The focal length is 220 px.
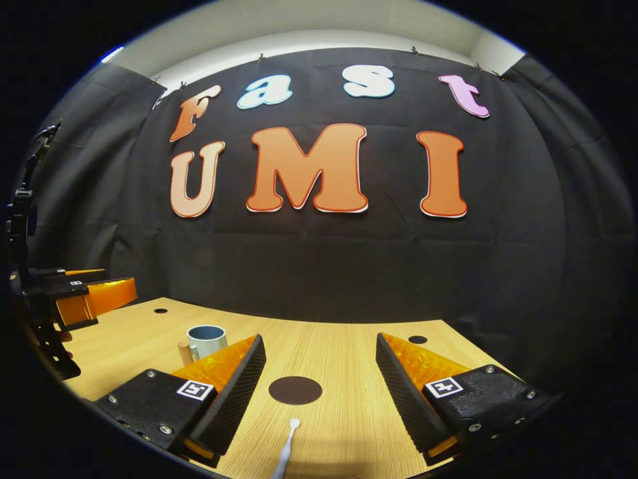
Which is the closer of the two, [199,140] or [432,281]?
[432,281]

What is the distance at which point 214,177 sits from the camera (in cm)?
62.2

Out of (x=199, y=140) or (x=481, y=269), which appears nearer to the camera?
(x=481, y=269)

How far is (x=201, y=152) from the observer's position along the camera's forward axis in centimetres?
63.3

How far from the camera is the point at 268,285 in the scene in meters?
0.62

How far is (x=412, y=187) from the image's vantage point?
1.743ft

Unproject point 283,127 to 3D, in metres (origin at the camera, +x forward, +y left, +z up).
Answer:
(0.580, 0.111, 0.402)

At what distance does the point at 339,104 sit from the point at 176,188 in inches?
26.54

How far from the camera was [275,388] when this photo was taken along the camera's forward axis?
25.8 centimetres

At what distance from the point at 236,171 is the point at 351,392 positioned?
704 millimetres

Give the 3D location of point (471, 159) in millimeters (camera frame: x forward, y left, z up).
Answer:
(493, -474, 285)

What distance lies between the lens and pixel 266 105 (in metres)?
0.59

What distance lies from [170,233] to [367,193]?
2.338 ft

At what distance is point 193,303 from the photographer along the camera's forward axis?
671mm

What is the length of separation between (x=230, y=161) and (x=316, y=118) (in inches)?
12.47

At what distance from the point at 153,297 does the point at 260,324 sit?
1.758ft

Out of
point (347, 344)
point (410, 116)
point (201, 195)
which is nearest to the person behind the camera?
point (347, 344)

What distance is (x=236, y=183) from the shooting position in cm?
60.9

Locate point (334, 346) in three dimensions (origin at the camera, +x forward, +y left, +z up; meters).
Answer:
(0.427, -0.036, -0.277)

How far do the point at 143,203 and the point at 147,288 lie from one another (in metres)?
0.40

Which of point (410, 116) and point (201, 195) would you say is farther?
point (201, 195)

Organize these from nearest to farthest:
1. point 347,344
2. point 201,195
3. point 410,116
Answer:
point 347,344
point 410,116
point 201,195

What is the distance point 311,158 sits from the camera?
0.56 m
